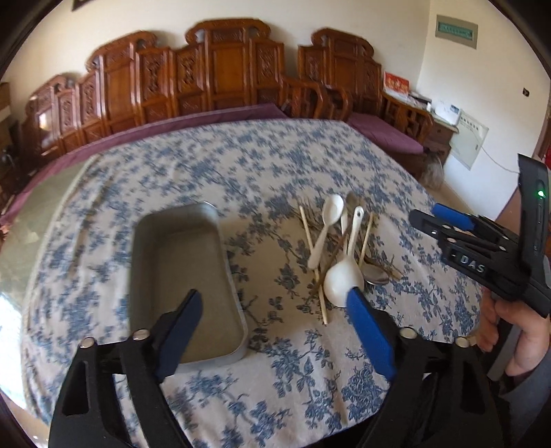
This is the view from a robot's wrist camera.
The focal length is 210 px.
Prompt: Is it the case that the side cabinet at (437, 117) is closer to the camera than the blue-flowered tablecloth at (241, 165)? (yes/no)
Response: No

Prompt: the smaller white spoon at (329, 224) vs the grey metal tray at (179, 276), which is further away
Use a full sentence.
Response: Between the grey metal tray at (179, 276) and the smaller white spoon at (329, 224), the one that lies farther from the camera is the smaller white spoon.

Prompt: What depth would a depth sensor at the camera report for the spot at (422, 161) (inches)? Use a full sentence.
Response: The camera sees the spot at (422, 161) at a depth of 42.0 inches.

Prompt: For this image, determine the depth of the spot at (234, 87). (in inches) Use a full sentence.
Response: Relative to the camera, the spot at (234, 87) sits at a depth of 41.4 inches.

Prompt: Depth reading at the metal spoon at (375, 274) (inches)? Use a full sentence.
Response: In camera coordinates, the metal spoon at (375, 274) has a depth of 10.8 inches.

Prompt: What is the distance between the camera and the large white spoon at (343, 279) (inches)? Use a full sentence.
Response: The scene depth at the large white spoon at (343, 279) is 9.9 inches.

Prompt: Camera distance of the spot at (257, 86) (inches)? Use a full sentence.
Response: From where the picture was taken, the spot at (257, 86) is about 42.6 inches away.

